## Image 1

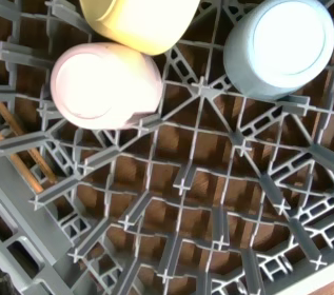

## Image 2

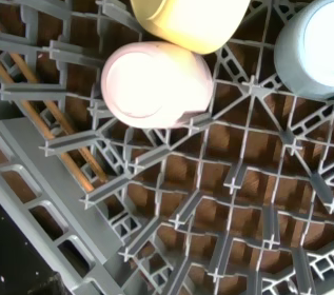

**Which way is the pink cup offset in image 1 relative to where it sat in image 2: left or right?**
left

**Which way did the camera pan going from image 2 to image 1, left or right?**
right

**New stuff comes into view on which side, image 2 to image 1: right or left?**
right

